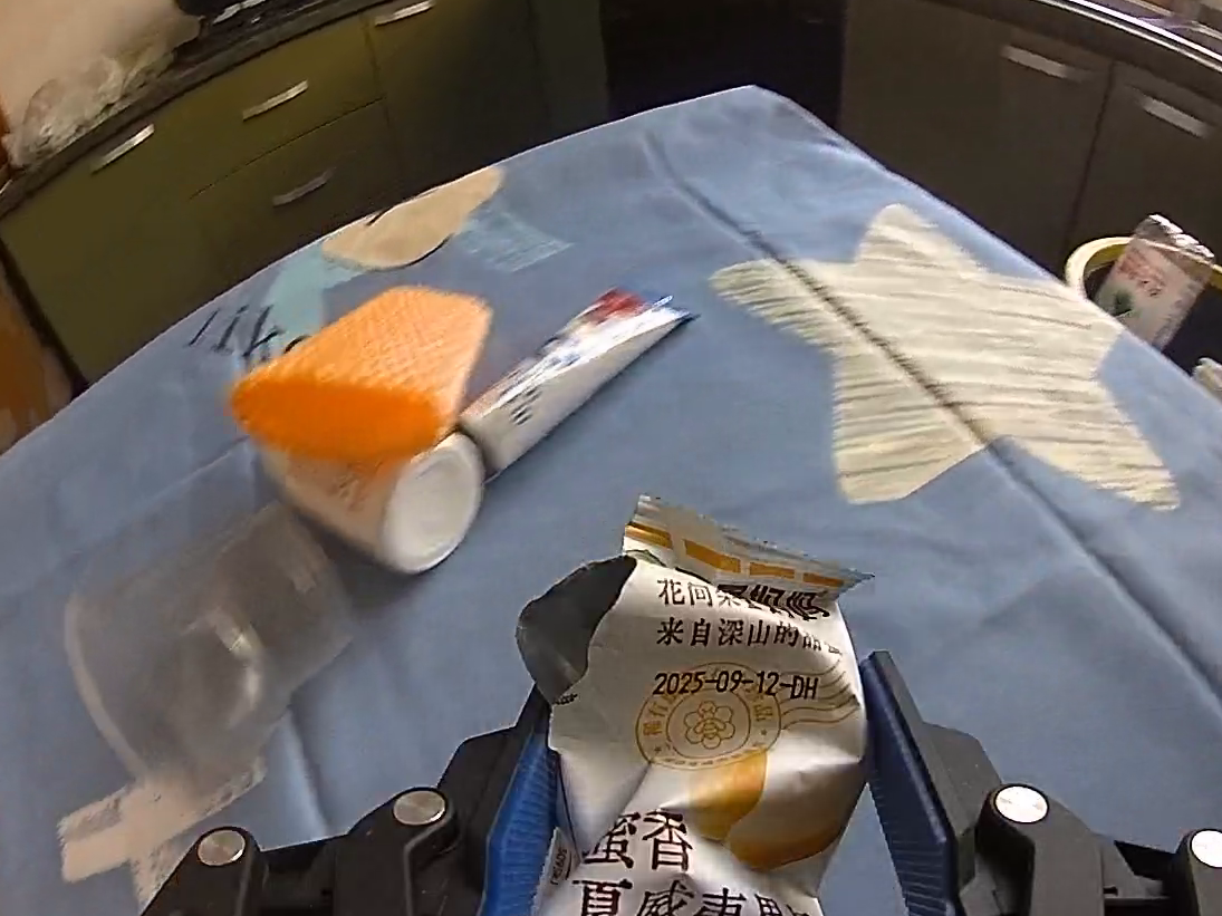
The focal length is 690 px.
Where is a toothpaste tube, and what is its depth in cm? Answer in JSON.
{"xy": [546, 383], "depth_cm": 23.8}
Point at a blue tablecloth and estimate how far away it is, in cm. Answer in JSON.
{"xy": [1049, 610], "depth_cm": 20.4}
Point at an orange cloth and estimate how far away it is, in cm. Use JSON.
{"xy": [357, 376], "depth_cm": 16.9}
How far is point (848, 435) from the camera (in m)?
0.253
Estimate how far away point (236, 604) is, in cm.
15.8
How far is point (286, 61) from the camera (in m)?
0.948
